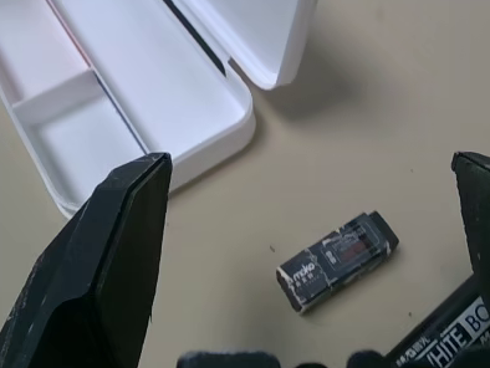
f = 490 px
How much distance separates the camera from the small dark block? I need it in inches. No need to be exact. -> 7
